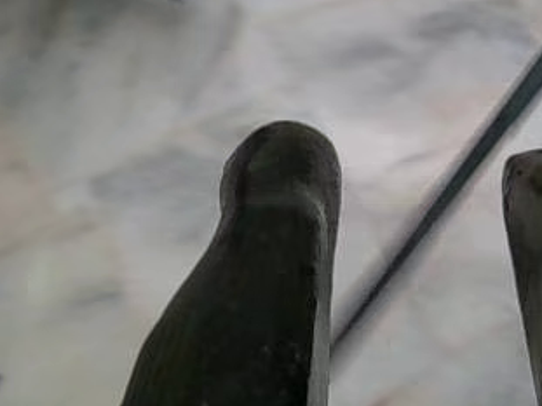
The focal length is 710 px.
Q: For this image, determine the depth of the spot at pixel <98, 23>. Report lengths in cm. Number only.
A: 90.5
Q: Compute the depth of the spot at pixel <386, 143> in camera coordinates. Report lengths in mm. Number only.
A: 812
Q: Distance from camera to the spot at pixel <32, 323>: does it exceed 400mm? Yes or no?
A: Yes.
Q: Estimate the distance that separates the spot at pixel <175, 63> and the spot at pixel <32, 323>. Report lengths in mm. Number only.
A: 337
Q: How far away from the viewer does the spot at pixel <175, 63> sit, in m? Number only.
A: 0.876
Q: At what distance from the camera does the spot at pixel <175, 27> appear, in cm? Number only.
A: 88.7
